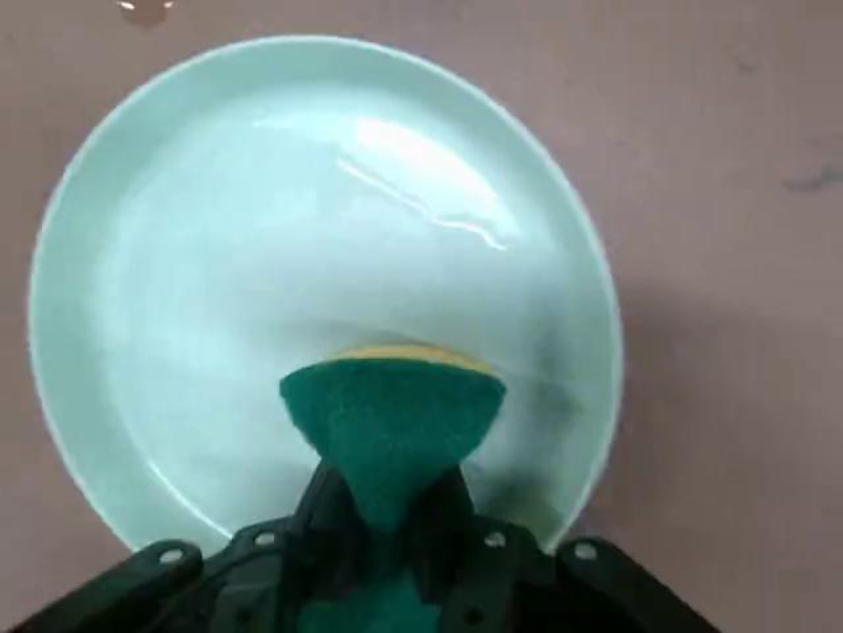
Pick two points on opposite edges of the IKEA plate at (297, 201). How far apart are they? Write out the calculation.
Real size ≈ 17.7 cm
Opposite edges: (30, 298), (611, 289)
Apparent size = √((611 − 30)² + (298 − 289)²) = 581 px
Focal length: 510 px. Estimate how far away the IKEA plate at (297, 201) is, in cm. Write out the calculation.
Depth = focal length × real size ÷ apparent size = 510 × 17.7 ÷ 581 = 15.5 cm
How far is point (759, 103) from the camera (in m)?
0.138
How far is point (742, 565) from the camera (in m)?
0.160
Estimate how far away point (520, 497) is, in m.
0.154
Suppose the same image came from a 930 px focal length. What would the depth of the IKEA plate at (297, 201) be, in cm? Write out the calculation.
Depth = focal length × real size ÷ apparent size = 930 × 17.7 ÷ 581 = 28.3 cm
